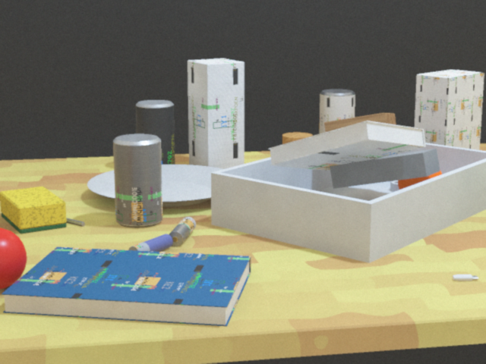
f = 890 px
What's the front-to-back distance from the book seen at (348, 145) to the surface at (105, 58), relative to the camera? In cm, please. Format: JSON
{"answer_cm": 59}

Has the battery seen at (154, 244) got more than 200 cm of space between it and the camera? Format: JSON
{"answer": false}

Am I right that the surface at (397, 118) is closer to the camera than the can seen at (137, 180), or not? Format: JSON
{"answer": false}

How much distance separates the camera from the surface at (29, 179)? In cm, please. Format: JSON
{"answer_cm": 152}

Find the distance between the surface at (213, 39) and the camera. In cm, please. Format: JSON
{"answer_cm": 179}

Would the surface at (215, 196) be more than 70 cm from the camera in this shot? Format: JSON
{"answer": true}

